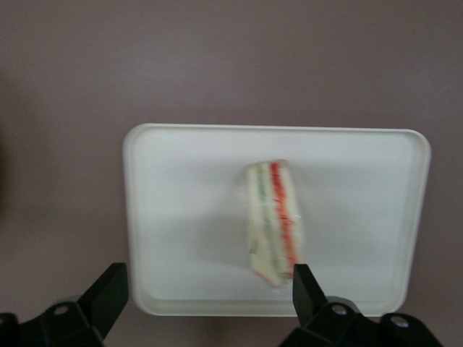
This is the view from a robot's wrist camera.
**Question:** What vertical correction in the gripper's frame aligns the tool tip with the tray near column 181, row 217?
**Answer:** 0.035m down

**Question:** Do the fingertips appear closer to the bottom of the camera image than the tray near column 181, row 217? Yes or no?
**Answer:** yes

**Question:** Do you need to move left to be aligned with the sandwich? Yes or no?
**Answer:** no

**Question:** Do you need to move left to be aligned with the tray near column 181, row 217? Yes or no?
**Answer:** yes

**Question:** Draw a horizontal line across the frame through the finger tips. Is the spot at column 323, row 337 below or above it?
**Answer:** below

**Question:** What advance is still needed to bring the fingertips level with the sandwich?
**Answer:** 0.151m

